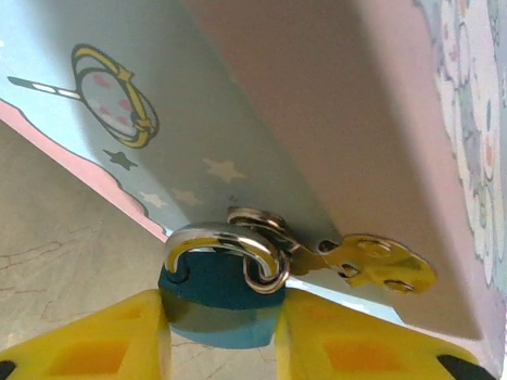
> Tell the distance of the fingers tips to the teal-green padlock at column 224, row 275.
1.6cm
